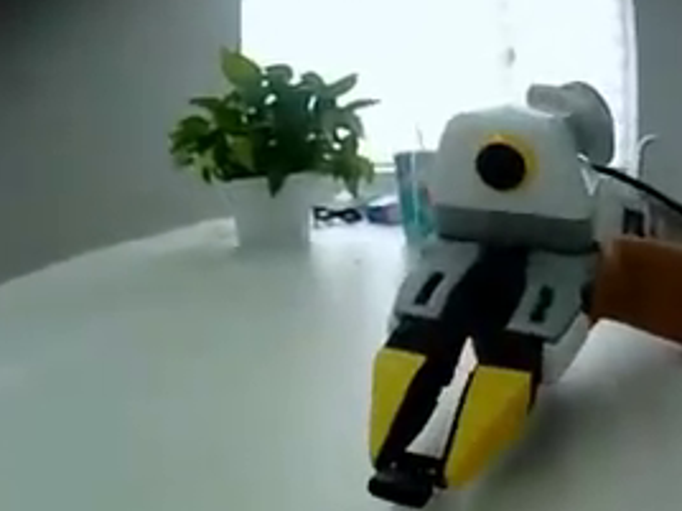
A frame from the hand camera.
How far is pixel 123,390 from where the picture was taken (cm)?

31.9 centimetres

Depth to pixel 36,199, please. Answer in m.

2.722 metres

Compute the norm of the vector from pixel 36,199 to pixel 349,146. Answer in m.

2.518 metres

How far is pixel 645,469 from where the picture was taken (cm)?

19.1 centimetres

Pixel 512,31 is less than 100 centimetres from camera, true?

no

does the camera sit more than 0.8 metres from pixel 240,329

no

